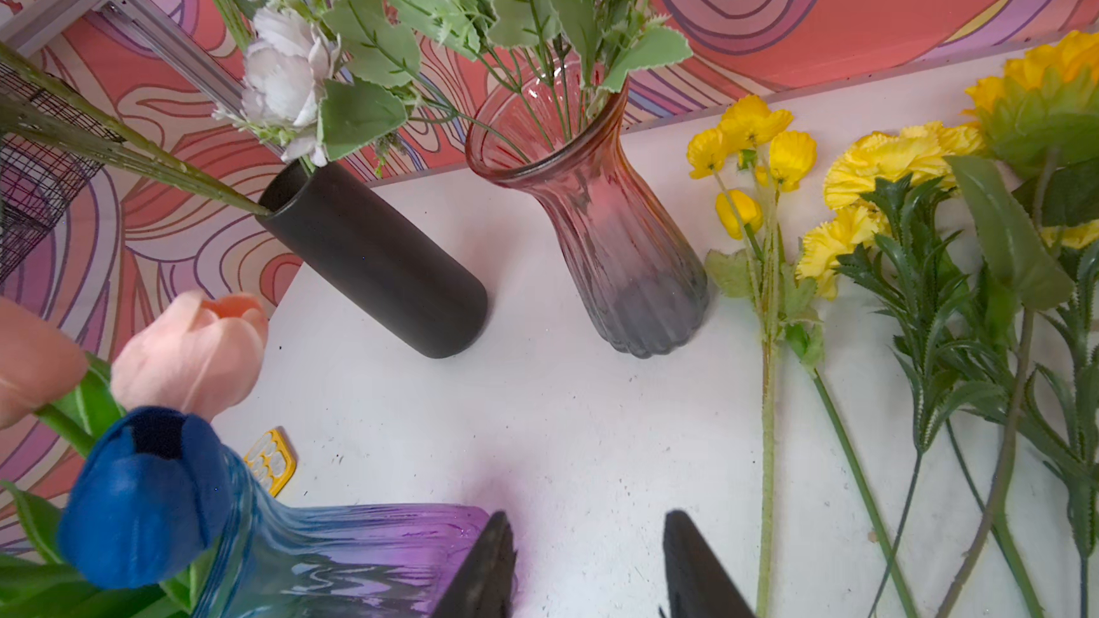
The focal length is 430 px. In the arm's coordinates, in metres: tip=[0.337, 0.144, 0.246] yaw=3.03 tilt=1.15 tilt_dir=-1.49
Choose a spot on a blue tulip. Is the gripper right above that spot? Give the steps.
Blue tulip: pixel (142, 498)
Going straight down, the gripper lands at: (731, 602)
Offset right in the image: about -0.110 m
Offset up in the image: about 0.008 m
Image right, in the arm's axes = (cos(yaw), sin(yaw)) = (cos(3.03), sin(3.03)) = (-0.994, 0.111)
Image up, in the arm's axes = (-sin(yaw), cos(yaw)) = (-0.111, -0.994)
Move = offset right * image right + offset up * image up = -0.110 * (-0.994, 0.111) + 0.008 * (-0.111, -0.994) = (0.108, -0.020) m
New position = tip + move = (0.337, 0.144) + (0.108, -0.020) = (0.445, 0.124) m
Distance to move = sqrt(0.108^2 + (-0.020)^2) = 0.110 m
Lined up (within 0.02 m)? 0.110 >= 0.02, so no
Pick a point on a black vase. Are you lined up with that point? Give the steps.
Black vase: pixel (372, 267)
Going straight down, the gripper lands at: (731, 602)
Offset right in the image: about -0.255 m
Offset up in the image: about 0.229 m
Image right, in the arm's axes = (cos(yaw), sin(yaw)) = (cos(3.03), sin(3.03)) = (-0.994, 0.111)
Image up, in the arm's axes = (-sin(yaw), cos(yaw)) = (-0.111, -0.994)
Move = offset right * image right + offset up * image up = -0.255 * (-0.994, 0.111) + 0.229 * (-0.111, -0.994) = (0.228, -0.256) m
New position = tip + move = (0.337, 0.144) + (0.228, -0.256) = (0.565, -0.112) m
Distance to move = sqrt(0.228^2 + (-0.256)^2) = 0.343 m
Lined up (within 0.02 m)? 0.343 >= 0.02, so no
